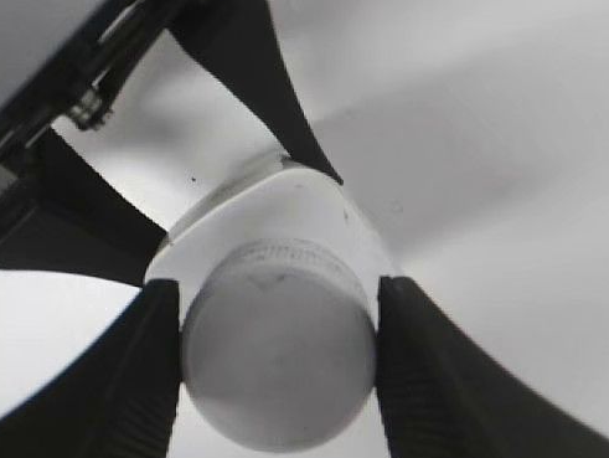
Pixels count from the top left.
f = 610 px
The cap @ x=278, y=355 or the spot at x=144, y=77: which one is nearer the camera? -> the cap @ x=278, y=355
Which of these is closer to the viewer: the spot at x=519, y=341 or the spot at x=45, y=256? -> the spot at x=45, y=256
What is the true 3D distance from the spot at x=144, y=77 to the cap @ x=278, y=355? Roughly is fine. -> about 16 cm
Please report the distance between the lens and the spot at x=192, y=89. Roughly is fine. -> about 24 cm
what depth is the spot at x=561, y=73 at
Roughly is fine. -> about 24 cm
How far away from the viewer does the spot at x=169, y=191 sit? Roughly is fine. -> about 25 cm
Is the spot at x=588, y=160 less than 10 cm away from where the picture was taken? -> no
